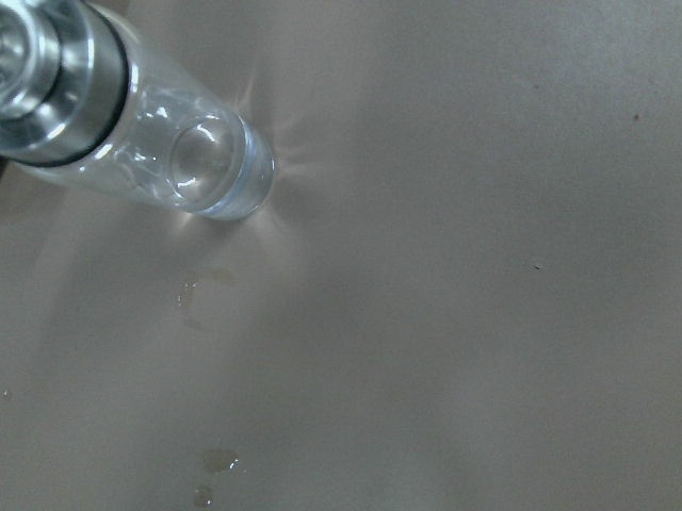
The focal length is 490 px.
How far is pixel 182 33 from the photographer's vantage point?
30.2 cm

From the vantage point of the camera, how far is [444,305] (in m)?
0.281

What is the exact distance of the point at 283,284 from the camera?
0.969 feet

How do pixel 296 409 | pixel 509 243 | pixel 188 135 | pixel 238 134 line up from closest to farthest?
1. pixel 188 135
2. pixel 238 134
3. pixel 509 243
4. pixel 296 409

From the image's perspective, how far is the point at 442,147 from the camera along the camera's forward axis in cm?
28.0

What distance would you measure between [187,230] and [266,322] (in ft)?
0.247

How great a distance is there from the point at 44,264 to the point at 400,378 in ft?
0.782

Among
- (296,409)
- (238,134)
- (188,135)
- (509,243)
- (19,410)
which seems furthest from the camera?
(19,410)

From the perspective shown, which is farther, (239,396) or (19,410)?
(19,410)

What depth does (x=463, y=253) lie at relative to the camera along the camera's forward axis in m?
0.279

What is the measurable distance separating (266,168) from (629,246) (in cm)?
20.4

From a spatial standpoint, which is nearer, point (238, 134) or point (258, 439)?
point (238, 134)

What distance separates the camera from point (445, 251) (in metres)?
0.281

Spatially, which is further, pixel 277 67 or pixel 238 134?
pixel 277 67

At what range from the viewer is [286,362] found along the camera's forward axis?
0.296 m

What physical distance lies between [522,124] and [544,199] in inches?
1.71

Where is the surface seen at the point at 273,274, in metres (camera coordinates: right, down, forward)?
(-0.041, 0.012, 0.296)

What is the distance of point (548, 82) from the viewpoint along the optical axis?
27.0 cm

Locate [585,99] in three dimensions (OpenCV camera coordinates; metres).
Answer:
(0.132, -0.084, 0.268)

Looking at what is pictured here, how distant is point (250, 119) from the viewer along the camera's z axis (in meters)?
0.296

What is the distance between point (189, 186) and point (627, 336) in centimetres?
23.9

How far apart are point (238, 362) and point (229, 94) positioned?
0.535 feet

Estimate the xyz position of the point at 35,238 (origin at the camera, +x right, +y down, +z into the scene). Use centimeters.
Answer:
(-19.9, -1.0, 31.9)
